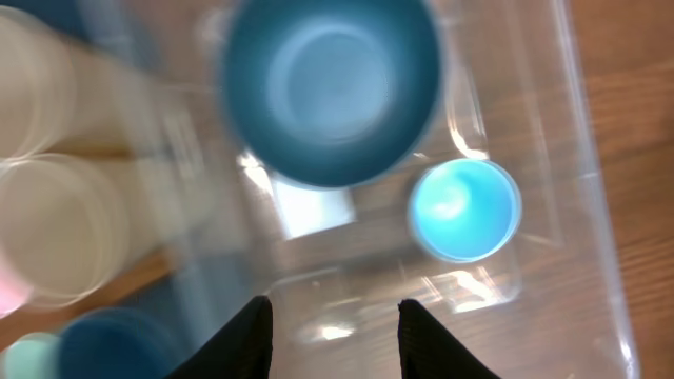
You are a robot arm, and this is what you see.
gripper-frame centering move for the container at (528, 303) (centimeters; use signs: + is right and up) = 19, -18
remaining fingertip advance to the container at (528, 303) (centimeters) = 19
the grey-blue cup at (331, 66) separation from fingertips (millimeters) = 256
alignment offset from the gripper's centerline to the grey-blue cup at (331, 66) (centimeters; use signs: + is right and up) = -1, 4
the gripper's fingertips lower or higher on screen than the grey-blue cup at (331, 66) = lower
